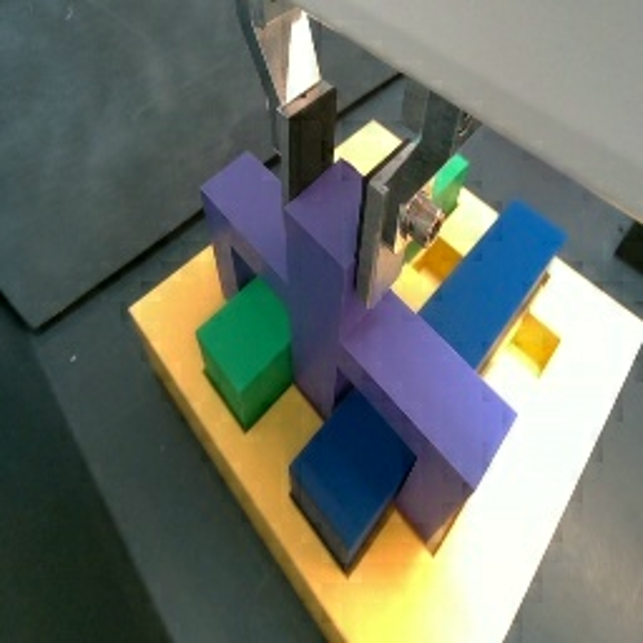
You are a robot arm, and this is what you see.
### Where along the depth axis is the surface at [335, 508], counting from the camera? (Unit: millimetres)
~160 mm

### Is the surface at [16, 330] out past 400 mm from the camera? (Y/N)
N

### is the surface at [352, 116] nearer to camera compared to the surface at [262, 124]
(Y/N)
N

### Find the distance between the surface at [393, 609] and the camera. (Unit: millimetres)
~168 mm

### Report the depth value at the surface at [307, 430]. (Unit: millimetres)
~205 mm

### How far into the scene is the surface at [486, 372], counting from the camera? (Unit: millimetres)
~223 mm

